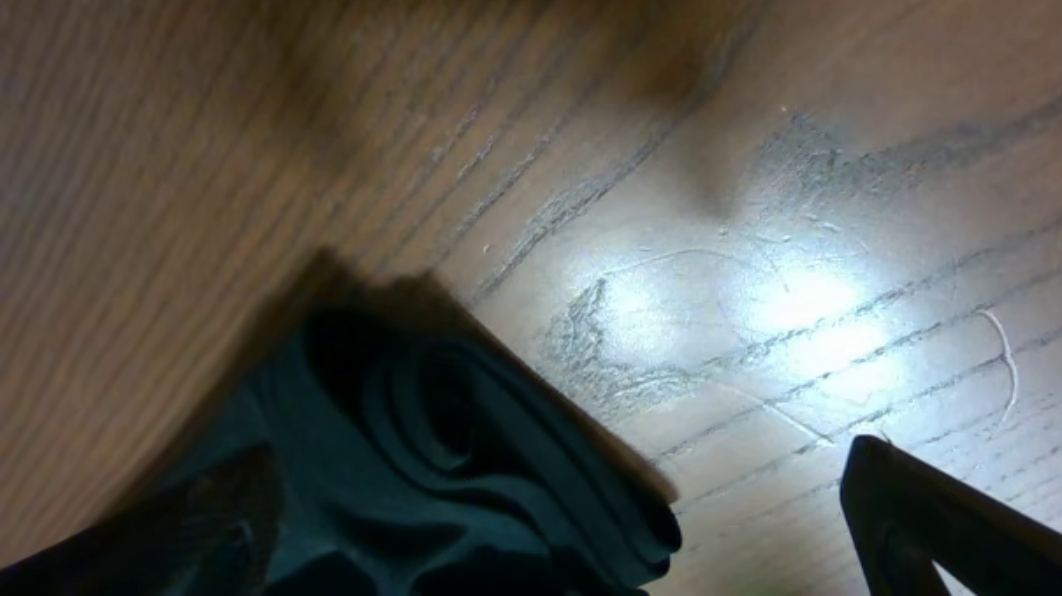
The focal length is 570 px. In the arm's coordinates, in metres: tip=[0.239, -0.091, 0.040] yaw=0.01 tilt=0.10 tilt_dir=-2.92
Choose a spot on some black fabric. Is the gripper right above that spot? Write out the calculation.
Black fabric: at (459, 496)
Where the gripper would land: (579, 321)
Gap right in the picture ~ -0.033 m
Gap up in the picture ~ -0.056 m
Picture right, in the arm's axes = (cos(yaw), sin(yaw)) = (cos(0.01), sin(0.01)) = (1.000, 0.010)
Picture up, in the arm's axes = (-sin(yaw), cos(yaw)) = (-0.010, 1.000)
Move = gap right * picture right + gap up * picture up = -0.033 * (1.000, 0.010) + (-0.056) * (-0.010, 1.000) = (-0.032, -0.056) m
New position = tip + move = (0.239, -0.091) + (-0.032, -0.056) = (0.207, -0.147) m
Distance to move = sqrt((-0.032)**2 + (-0.056)**2) = 0.064 m
Lined up (within 0.02 m)? 0.064 >= 0.02, so no
